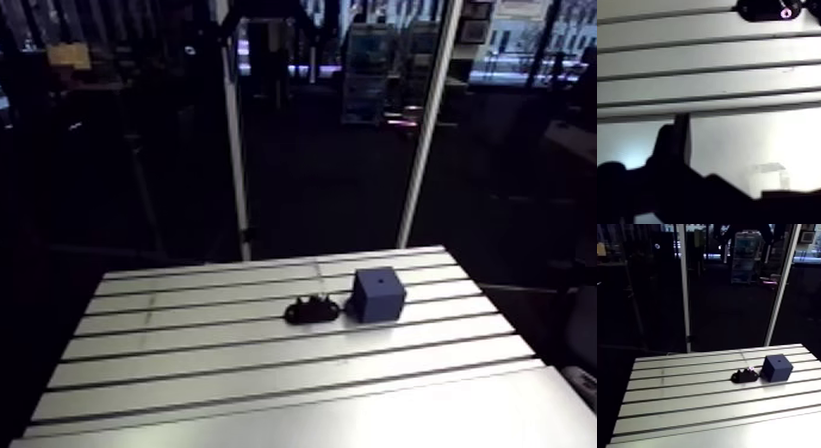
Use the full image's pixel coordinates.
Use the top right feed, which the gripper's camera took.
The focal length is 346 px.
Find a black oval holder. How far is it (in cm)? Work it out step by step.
Pixel: (761, 5)
Endpoints: (732, 8), (803, 5)
Size in pixels = √((803 − 732)² + (8 − 5)²) = 71 px
True size ≈ 11.6 cm
Distance = focal length × true size ÷ size in pixels = 346 × 11.6 ÷ 71 = 56.5 cm
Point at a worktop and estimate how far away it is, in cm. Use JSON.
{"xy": [695, 71], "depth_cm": 58.6}
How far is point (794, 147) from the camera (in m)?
0.619
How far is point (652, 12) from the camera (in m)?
0.549
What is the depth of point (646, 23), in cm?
55.6
